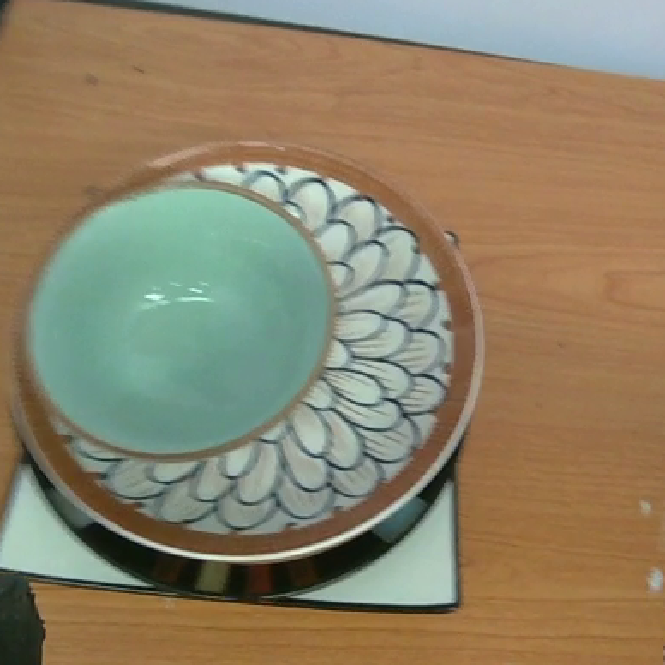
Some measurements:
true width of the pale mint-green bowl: 11.8 cm.
